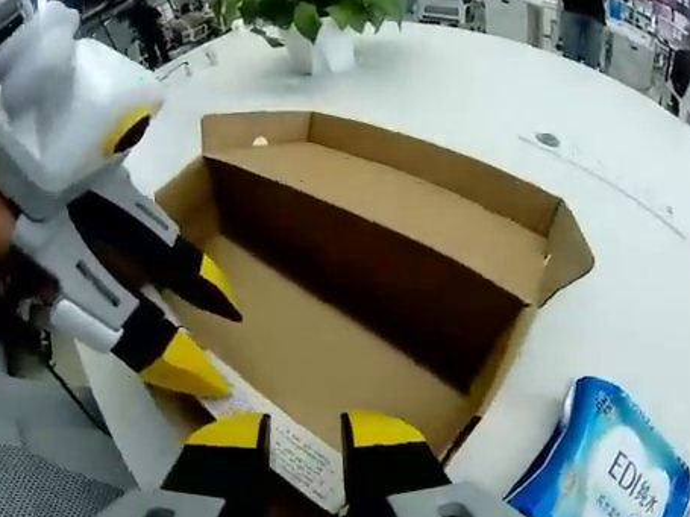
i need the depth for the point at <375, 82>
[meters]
roughly 0.53 m
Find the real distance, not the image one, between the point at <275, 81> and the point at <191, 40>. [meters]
roughly 5.67 m
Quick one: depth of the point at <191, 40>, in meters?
roughly 4.26 m
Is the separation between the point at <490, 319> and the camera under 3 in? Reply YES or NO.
NO
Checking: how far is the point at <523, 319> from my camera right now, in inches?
roughly 5 in
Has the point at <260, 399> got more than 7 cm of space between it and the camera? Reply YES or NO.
YES
